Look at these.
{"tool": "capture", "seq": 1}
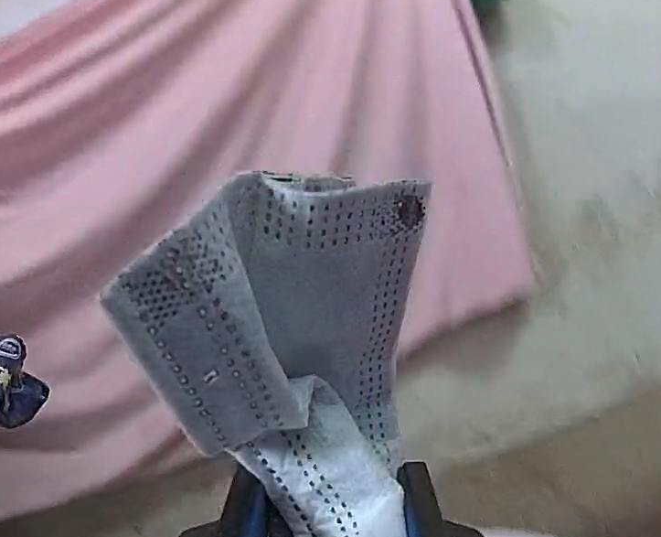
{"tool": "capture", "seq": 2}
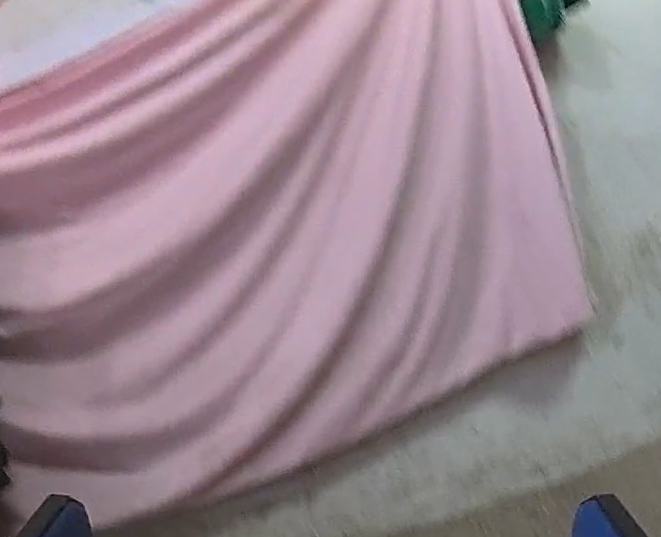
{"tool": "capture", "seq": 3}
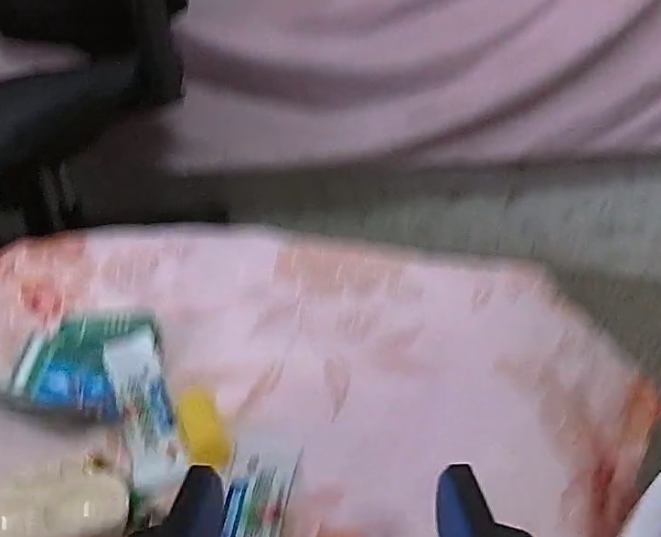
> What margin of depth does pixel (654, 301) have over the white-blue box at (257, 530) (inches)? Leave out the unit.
33.6
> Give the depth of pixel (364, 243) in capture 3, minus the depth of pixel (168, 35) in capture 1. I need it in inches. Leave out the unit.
7.2
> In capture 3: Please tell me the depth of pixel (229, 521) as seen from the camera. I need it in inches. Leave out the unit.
6.2
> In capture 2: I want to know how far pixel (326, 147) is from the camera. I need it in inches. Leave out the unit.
43.2
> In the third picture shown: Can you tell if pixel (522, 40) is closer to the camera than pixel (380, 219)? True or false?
true
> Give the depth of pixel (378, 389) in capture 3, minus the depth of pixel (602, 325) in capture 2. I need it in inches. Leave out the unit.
-39.6
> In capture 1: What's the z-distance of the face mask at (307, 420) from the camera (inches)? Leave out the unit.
4.1
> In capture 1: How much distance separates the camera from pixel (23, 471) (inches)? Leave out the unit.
39.0
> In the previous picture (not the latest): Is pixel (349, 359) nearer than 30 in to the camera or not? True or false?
false
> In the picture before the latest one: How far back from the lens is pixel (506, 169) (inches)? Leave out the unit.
43.5
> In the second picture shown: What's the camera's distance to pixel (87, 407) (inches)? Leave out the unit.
40.7
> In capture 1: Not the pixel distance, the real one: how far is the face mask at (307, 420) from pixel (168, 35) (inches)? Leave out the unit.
42.3
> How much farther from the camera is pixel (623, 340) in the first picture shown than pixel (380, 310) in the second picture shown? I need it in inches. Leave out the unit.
8.8
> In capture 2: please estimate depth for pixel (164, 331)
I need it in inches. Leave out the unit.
41.8
